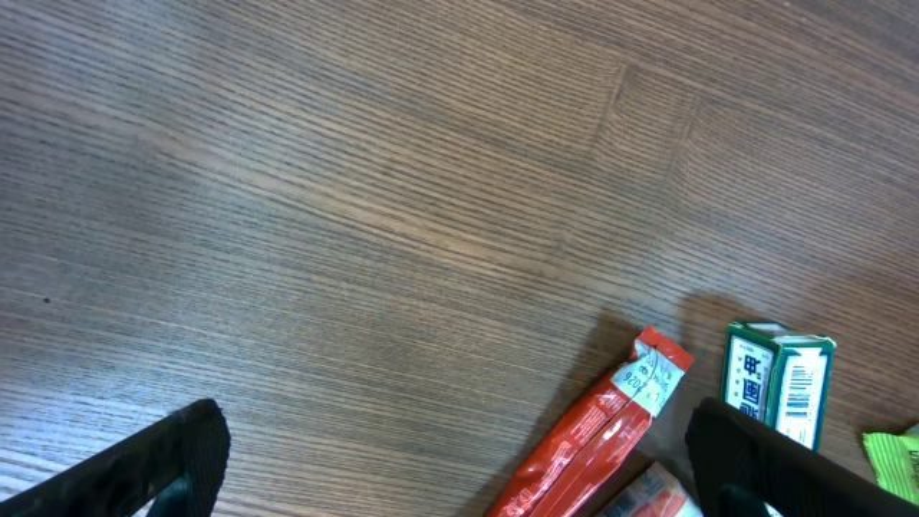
How much does the wrist need to advance for the fingertips to be even with the green snack packet at pixel (892,450)?
10.1cm.
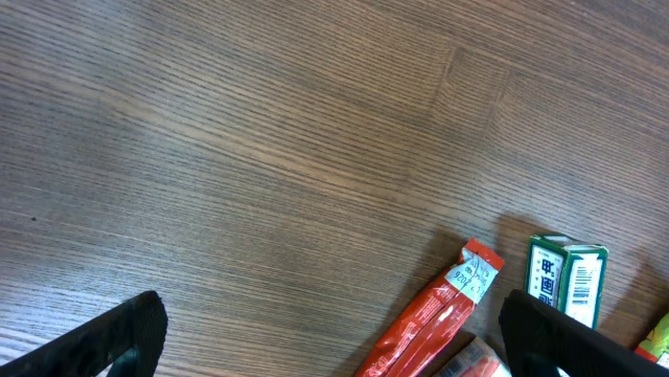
How much does the wrist need to advance for the fingertips to be even with the green packet at pixel (566,260)?
7.9cm.
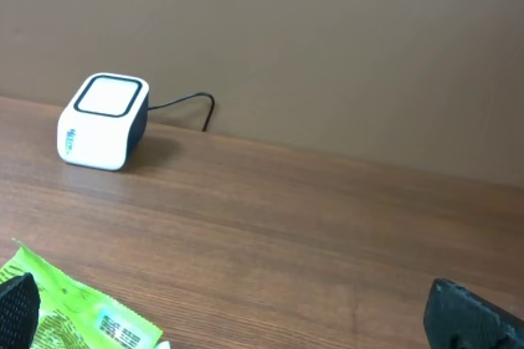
How much does the wrist need to advance for the fingertips to be even with the barcode label at pixel (113,326)?
12.0cm.
